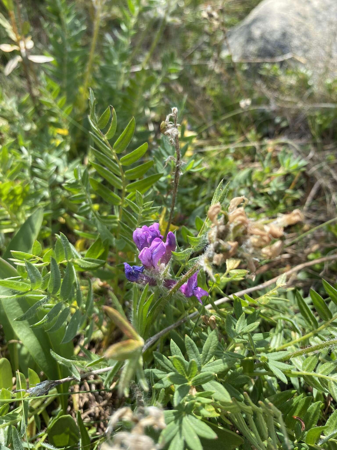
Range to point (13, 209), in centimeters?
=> Maybe 28.0 cm.
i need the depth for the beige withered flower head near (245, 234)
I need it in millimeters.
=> About 180 mm from the camera.
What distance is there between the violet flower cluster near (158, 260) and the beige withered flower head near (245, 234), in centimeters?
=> Roughly 4.2 cm in a straight line.
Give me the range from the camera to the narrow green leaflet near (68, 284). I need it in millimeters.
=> Depth: 204 mm.
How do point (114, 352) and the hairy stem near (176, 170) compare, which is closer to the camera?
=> That would be point (114, 352).
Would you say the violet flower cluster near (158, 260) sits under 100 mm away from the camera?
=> No.
